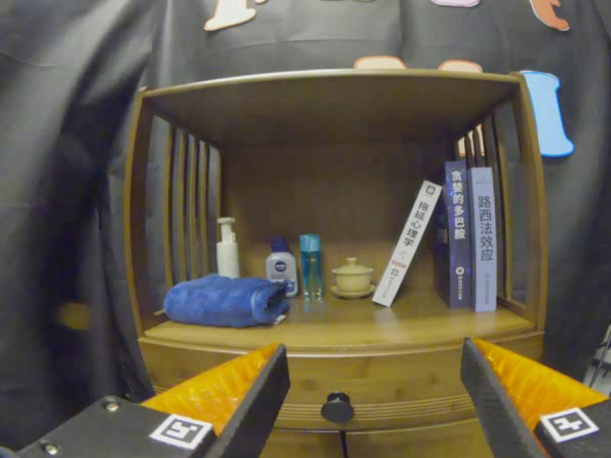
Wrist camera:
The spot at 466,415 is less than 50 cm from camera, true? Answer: yes
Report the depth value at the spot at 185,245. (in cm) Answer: It's about 58.1 cm away.
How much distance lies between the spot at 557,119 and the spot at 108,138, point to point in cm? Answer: Somewhere around 125.2 cm.
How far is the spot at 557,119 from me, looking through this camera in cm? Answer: Somewhere near 69.0 cm.
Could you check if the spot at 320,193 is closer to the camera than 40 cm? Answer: no
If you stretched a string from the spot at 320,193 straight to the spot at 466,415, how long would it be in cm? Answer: Straight line: 56.3 cm.
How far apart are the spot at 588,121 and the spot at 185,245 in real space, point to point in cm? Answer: Straight line: 111.5 cm.
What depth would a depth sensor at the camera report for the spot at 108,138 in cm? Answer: Its depth is about 79.2 cm.
